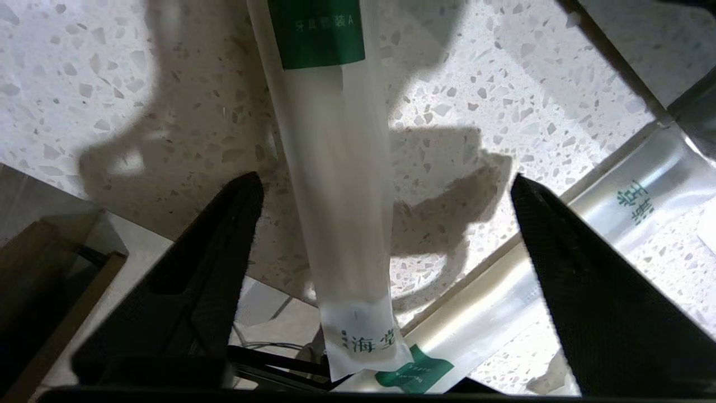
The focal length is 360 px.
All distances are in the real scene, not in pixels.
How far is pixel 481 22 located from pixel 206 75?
0.084 meters

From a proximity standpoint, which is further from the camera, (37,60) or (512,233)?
(512,233)

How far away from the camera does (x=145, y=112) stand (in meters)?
0.110

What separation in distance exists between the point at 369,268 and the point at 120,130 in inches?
3.63

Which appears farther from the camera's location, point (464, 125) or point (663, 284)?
point (663, 284)

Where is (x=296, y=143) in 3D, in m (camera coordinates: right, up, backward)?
(-0.018, 0.019, -0.108)

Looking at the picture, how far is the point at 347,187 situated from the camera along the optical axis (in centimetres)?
11.4

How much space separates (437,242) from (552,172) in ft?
0.170

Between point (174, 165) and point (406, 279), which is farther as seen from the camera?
point (406, 279)

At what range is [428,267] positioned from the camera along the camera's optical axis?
0.155m

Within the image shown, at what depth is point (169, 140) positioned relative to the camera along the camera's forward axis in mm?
115

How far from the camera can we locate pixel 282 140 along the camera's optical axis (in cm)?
11.2

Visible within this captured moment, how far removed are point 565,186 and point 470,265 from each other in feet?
0.162

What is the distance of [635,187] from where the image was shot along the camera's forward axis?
0.444 feet

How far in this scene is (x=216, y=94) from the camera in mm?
110

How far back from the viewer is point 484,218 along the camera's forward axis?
0.145 metres

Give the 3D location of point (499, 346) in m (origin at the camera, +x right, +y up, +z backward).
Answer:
(0.070, -0.070, -0.179)
